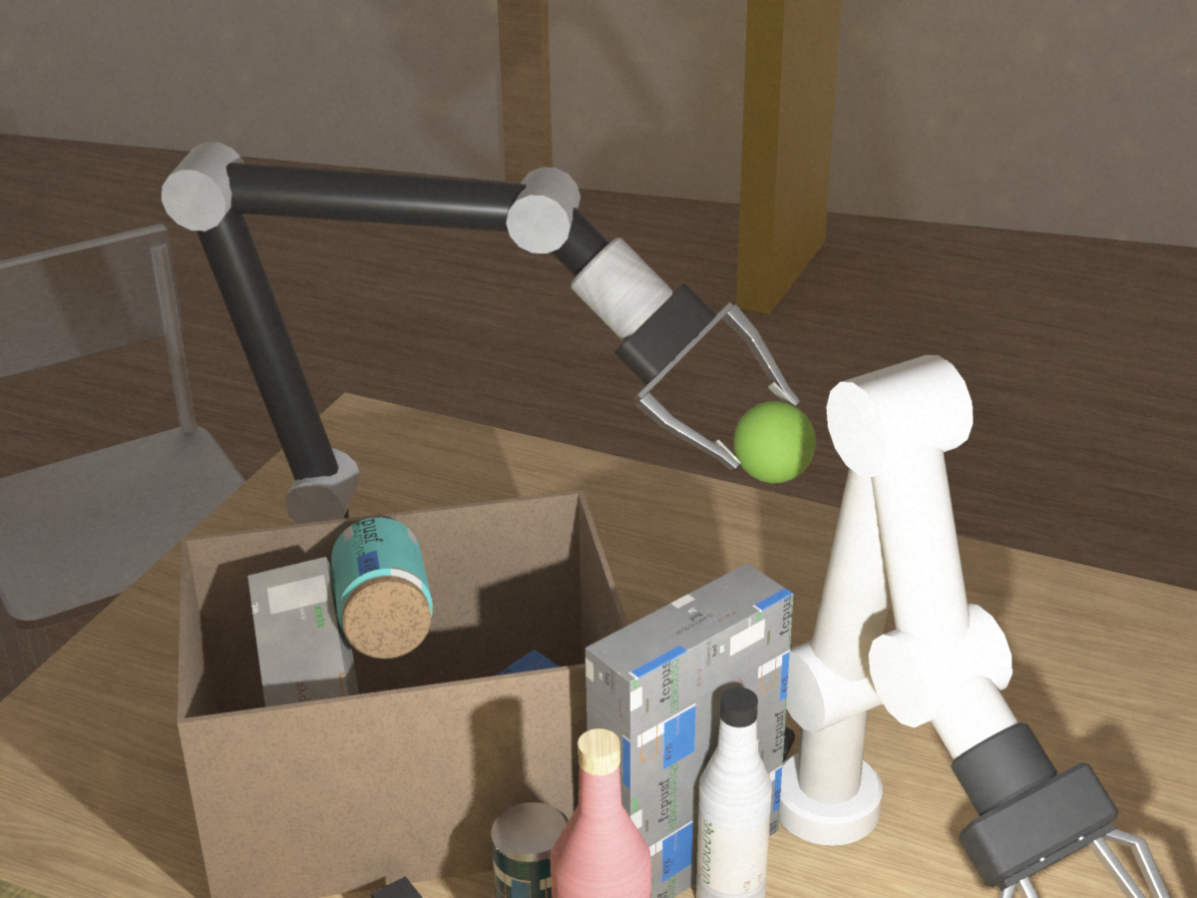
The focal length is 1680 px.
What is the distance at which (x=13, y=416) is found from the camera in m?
3.928

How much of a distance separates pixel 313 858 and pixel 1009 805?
1.958 feet

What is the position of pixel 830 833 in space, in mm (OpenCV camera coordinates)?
(209, 346, 1514)

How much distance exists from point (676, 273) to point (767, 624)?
125.11 inches

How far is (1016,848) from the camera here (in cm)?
123.3

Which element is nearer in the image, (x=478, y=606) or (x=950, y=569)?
(x=950, y=569)

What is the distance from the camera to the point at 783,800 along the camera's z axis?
5.024 ft

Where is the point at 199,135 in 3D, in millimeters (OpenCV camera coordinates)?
(-1235, -973, 5216)

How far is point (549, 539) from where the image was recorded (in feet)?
5.383

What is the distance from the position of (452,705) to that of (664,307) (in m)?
0.472

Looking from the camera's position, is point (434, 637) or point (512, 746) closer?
point (512, 746)

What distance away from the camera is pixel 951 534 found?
1.283 meters

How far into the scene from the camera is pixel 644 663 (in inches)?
52.04

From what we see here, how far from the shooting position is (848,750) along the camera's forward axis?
58.69 inches

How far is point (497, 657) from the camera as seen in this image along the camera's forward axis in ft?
5.599

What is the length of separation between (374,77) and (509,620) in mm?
3559

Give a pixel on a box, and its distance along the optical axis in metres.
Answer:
(679,705), 1.359 metres

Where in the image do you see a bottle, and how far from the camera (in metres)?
[734, 806], 1.374 metres

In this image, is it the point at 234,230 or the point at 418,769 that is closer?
the point at 418,769
